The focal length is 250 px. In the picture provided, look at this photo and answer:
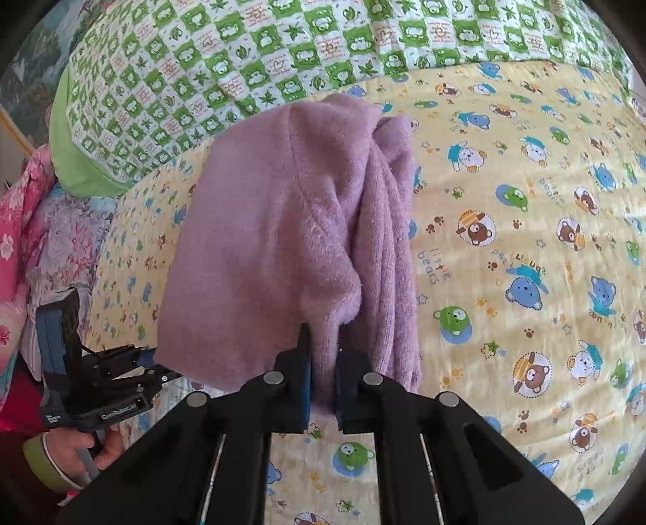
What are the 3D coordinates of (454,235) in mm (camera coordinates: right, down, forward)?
(101, -24, 168)

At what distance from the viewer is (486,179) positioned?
6.49 inches

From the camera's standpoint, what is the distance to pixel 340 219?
14.5 centimetres

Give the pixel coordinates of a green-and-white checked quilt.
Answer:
(282,53)

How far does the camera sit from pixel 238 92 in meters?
0.303

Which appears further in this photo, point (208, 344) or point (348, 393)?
point (208, 344)

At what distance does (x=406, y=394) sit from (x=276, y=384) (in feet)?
0.139

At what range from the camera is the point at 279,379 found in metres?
0.077

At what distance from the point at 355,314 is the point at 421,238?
3.76 inches

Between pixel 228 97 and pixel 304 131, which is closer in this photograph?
pixel 304 131

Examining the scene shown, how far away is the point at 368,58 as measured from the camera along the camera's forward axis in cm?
24.7

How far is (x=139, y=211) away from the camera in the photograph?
1.363ft

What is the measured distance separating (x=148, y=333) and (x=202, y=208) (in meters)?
0.200

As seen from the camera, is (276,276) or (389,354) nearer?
(389,354)

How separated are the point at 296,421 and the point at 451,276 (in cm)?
14.3

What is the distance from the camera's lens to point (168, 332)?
0.596 feet

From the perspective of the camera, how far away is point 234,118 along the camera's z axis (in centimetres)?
35.2

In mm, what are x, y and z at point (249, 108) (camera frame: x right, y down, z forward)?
(-115, -258, 331)
